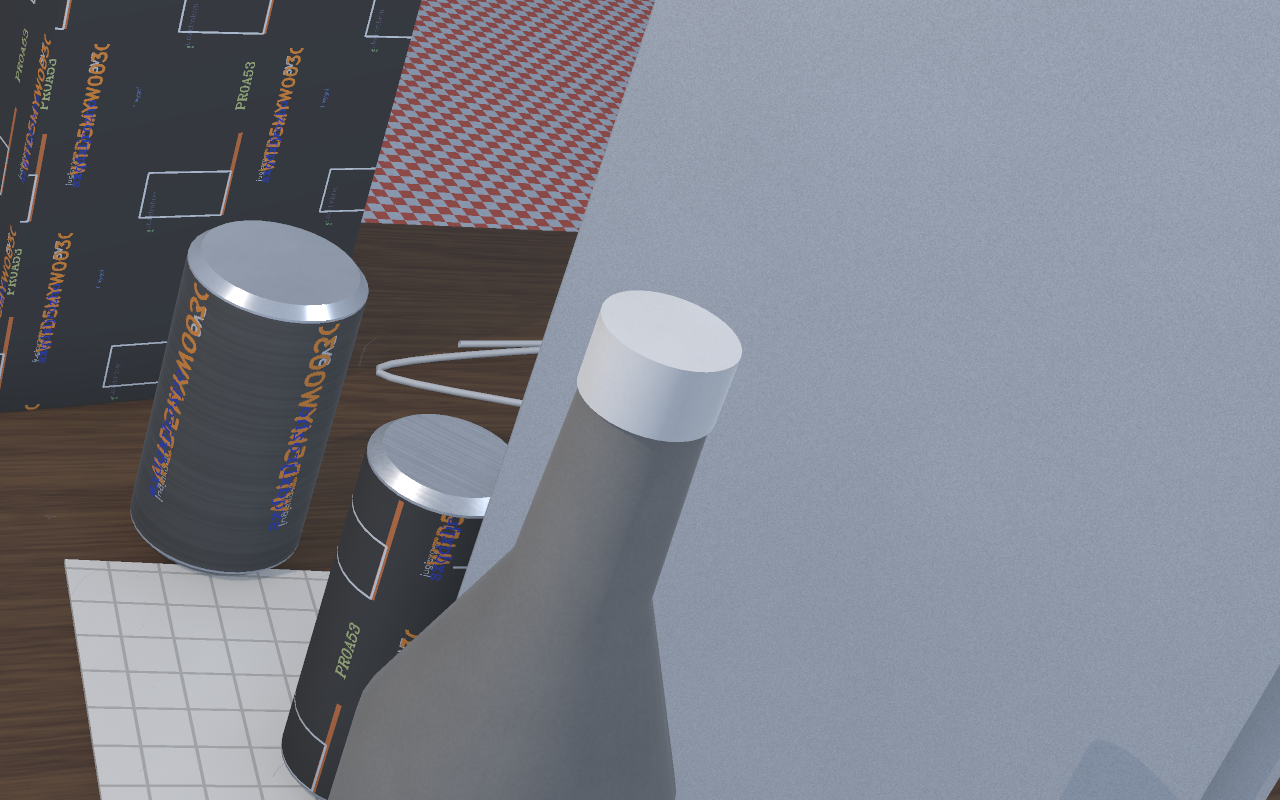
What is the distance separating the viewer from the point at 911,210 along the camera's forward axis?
521mm

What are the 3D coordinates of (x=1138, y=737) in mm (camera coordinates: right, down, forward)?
(128, 86, 545)

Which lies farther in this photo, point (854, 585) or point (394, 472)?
point (394, 472)

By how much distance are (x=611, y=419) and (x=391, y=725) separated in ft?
0.30

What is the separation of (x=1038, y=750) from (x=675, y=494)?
0.561 feet

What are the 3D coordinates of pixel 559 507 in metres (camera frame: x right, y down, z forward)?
(-0.017, 0.022, 0.440)

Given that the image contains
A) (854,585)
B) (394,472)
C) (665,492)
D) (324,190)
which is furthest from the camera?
(324,190)

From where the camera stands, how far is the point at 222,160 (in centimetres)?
84.0

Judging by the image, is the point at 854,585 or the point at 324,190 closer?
the point at 854,585

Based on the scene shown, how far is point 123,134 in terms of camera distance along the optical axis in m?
0.81

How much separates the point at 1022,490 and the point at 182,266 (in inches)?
17.17

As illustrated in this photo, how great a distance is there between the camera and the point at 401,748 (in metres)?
0.46

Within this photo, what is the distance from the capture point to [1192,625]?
0.53 metres

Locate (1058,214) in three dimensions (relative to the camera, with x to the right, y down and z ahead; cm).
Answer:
(9.9, -4.4, 50.5)

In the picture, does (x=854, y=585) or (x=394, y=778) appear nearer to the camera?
(x=394, y=778)

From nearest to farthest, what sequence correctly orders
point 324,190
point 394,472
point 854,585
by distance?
1. point 854,585
2. point 394,472
3. point 324,190

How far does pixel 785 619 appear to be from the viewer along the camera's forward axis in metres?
0.58

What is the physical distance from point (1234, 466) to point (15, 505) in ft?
1.58

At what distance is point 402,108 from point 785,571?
2.79m

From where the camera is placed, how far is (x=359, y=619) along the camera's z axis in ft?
2.23

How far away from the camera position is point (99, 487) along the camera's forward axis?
83.1 centimetres

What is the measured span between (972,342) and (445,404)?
1.527ft

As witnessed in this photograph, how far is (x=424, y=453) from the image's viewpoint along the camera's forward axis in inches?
26.38
